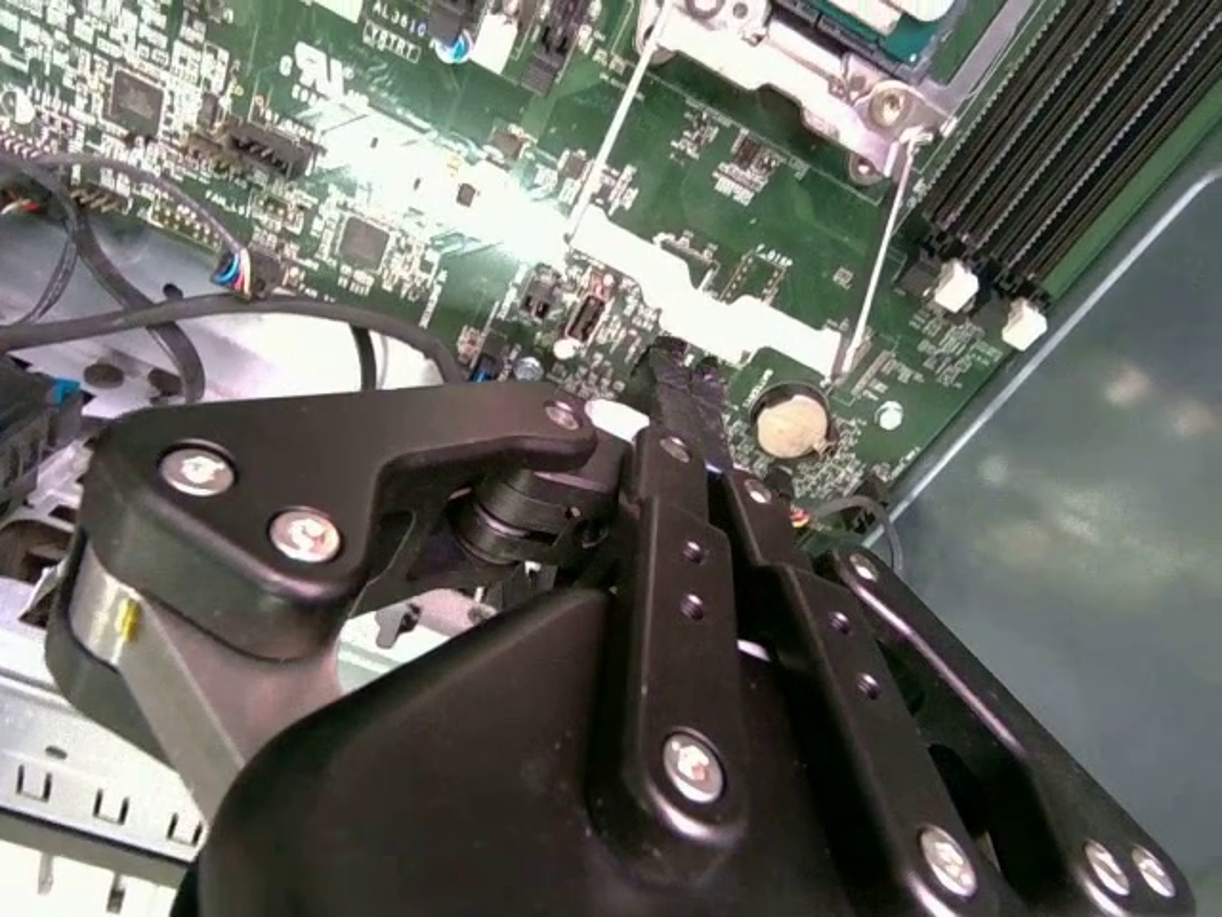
<question>For my lab report, what is the width of the chip near (138, 100)? Use inches.</question>
<answer>0.5 inches</answer>
<question>Find the depth of the chip near (138, 100). Use inches.</question>
<answer>6.9 inches</answer>
